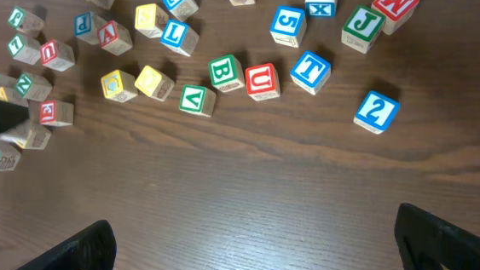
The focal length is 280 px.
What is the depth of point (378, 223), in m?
0.270
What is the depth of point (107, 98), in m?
0.353
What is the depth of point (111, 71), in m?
0.391
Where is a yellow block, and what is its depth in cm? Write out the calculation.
Location: (150, 77)
Edges: (142, 91), (155, 70)
Span in pixels = √((155 − 142)² + (91 − 70)²) = 25 px
Physical span ≈ 3.0 cm
Distance from the camera = focal length × physical span ÷ span in pixels = 280 × 3.0 ÷ 25 = 33.6 cm
